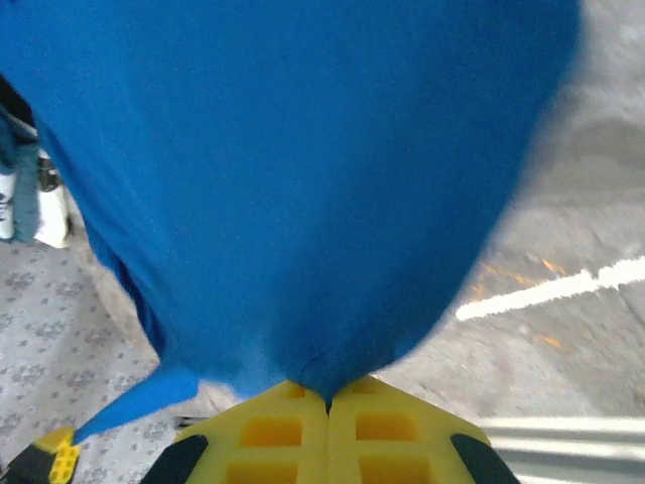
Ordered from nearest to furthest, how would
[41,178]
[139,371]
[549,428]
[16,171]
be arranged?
[549,428] < [16,171] < [41,178] < [139,371]

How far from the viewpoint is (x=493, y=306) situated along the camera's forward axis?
203 mm

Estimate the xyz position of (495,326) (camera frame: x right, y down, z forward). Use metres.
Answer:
(0.091, 0.044, 0.207)

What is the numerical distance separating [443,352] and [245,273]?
135 millimetres

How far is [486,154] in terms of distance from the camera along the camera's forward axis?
142 mm

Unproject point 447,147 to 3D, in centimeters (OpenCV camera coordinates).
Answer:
(4.4, -3.4, 13.9)

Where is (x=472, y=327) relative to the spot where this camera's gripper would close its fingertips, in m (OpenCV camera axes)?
(0.081, 0.011, 0.123)

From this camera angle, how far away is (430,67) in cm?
13.6

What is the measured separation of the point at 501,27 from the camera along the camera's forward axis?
0.435 ft

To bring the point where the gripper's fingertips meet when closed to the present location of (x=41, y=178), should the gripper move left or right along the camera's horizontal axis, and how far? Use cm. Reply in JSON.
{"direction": "left", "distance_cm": 42.6}

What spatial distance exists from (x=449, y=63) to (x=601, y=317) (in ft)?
0.415

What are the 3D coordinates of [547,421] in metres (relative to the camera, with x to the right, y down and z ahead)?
(0.120, 0.097, 0.210)

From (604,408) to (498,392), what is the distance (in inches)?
2.01

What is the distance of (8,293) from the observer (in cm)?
75.8

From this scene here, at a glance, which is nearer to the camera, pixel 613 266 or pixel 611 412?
pixel 613 266

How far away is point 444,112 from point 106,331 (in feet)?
2.925

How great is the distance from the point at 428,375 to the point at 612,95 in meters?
0.185

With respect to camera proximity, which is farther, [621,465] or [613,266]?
[621,465]

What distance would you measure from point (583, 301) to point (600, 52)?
0.101 meters

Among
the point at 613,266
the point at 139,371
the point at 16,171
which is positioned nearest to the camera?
the point at 613,266

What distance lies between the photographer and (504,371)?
21.5cm

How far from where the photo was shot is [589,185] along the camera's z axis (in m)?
0.152

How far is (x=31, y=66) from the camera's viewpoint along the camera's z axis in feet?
1.007

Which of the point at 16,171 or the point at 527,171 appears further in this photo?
the point at 16,171

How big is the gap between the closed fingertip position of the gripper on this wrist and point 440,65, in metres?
0.113

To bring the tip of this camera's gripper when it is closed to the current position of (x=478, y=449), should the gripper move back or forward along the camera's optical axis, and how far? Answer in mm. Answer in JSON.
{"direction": "back", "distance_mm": 35}

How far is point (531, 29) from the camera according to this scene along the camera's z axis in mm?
133
